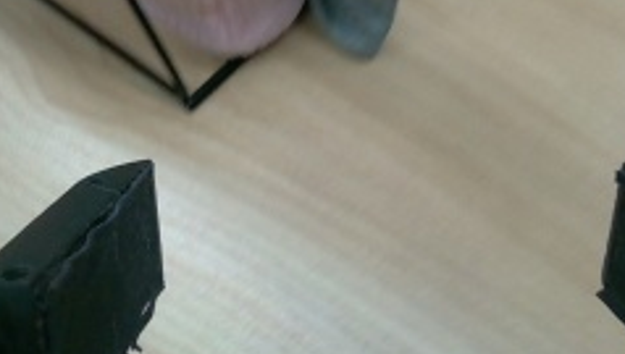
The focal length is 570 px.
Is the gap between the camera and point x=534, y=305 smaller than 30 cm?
Yes

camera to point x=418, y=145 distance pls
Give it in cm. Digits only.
21.1

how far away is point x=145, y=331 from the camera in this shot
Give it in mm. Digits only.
174

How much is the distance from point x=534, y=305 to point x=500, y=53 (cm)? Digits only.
10.5

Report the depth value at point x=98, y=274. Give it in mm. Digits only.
77

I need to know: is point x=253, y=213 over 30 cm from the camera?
No

